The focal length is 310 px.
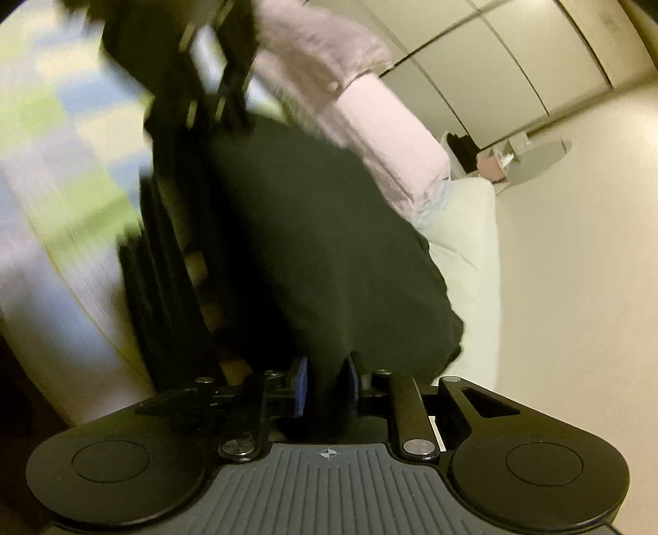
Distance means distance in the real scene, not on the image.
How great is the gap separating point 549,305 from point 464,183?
28.73 inches

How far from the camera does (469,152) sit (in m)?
1.665

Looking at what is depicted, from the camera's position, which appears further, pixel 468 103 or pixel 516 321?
pixel 468 103

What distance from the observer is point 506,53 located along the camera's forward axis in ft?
4.631

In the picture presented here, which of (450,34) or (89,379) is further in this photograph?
(450,34)

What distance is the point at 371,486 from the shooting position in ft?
0.156

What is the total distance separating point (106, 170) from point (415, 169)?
0.776 meters

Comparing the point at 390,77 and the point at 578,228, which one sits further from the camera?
the point at 390,77

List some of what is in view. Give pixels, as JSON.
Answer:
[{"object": "bed", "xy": [62, 173]}]

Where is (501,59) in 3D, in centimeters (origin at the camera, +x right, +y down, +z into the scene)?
(119.8, -159.2, 145.9)

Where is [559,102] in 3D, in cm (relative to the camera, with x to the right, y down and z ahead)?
(165.6, -133.2, 145.2)

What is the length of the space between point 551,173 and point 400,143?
925mm

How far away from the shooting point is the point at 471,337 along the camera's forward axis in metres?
0.544

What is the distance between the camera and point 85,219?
1.127 feet

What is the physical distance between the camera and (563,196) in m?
0.931

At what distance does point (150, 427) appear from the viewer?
2.29 inches

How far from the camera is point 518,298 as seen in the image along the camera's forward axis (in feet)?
2.450

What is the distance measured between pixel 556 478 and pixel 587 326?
713mm
